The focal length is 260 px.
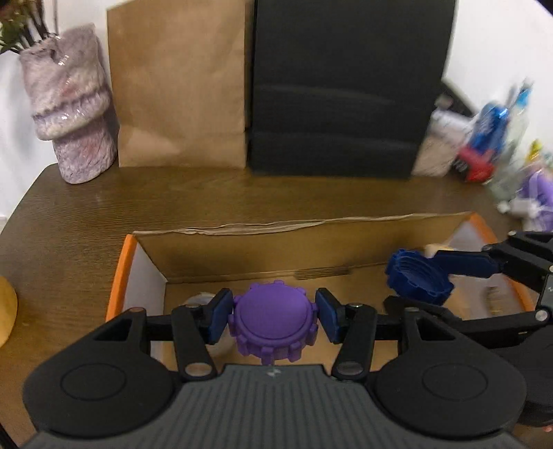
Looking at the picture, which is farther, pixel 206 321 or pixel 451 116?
pixel 451 116

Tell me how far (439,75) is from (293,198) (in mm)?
270

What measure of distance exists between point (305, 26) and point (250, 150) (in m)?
0.19

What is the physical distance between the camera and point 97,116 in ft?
0.92

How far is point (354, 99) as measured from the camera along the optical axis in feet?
0.92

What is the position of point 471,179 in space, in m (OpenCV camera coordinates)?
(0.385, -0.102, 0.391)

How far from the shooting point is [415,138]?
1.056 feet

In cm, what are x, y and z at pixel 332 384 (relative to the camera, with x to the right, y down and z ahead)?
(1.4, 3.7, 5.3)

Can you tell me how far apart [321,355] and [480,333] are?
133mm

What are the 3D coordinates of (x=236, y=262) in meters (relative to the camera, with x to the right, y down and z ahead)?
(-0.033, 0.027, 0.217)

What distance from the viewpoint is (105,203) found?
29.3cm

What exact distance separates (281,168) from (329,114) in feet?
0.33

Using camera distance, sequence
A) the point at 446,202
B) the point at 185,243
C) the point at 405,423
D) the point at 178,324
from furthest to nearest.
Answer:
1. the point at 446,202
2. the point at 185,243
3. the point at 178,324
4. the point at 405,423

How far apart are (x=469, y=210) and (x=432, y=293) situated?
0.30 m

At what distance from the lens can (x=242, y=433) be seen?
38mm

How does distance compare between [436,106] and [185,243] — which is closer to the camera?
[185,243]

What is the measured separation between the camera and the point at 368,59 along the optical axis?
0.794 feet

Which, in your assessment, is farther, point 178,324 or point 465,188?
point 465,188

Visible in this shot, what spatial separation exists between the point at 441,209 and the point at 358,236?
0.21 metres

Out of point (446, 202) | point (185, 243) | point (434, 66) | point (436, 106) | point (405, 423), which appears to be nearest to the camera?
point (405, 423)

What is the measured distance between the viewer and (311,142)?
1.057ft

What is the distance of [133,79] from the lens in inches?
10.81

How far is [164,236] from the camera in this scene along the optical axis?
181 millimetres
